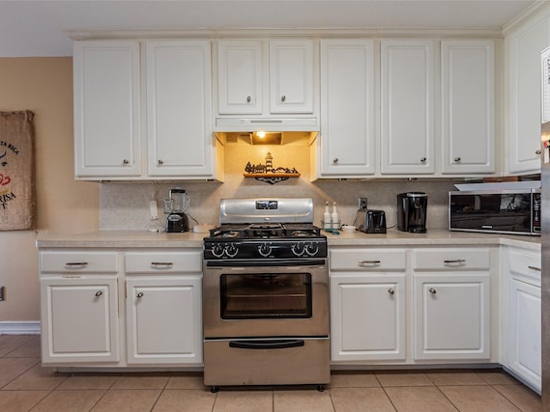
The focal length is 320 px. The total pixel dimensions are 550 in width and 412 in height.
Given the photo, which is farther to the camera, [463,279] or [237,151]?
[237,151]

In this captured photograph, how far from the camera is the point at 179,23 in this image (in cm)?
223

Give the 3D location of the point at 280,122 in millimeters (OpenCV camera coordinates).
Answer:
(40, -595, 2300)

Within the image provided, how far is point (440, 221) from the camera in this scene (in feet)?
9.01

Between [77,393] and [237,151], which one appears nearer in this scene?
[77,393]

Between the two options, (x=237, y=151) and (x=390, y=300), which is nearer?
(x=390, y=300)

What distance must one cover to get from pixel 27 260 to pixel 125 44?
205 centimetres

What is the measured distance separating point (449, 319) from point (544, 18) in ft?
6.45

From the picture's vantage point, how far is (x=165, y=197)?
8.97 ft

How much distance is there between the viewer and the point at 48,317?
6.72ft

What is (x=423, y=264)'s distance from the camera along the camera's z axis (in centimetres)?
209

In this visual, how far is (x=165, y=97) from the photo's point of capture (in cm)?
232

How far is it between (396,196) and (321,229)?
2.44 ft

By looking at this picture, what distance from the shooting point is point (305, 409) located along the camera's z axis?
181 centimetres

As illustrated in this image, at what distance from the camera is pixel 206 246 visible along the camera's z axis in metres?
1.96

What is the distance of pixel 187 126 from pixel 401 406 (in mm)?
2225

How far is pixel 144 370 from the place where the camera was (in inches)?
84.7

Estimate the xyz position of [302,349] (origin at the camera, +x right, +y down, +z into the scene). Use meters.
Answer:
(0.16, 0.87, 1.97)

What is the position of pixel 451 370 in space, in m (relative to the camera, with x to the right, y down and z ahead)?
(1.18, 1.10, 2.19)

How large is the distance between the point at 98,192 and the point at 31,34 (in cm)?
127

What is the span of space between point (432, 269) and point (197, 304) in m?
1.51
